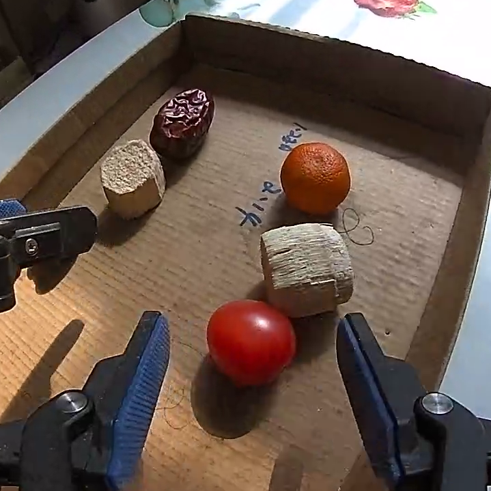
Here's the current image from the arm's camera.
[request] Which way should the wrist shift in the image, left or right, to go from hovering above the wrinkled red date to hovering above the tangerine located at <315, 176>?
(a) left
(b) right
[reply] b
[request] Does moving the tangerine located at <315, 176> leftward, as the camera sees it, eat into the gap between it and the wrinkled red date?
(a) no
(b) yes
[reply] b
